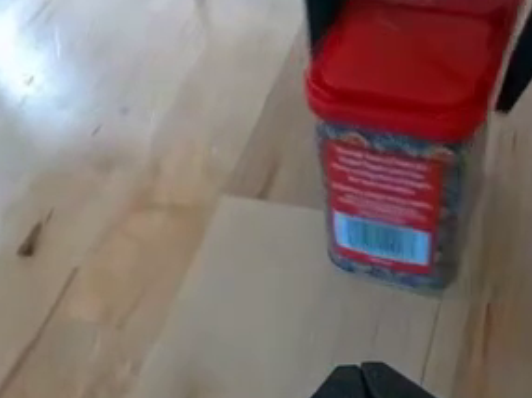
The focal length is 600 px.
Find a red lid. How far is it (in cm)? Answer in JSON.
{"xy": [402, 69], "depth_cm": 15.0}
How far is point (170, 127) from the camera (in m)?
0.271
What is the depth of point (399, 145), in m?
0.155
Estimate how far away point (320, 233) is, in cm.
23.0
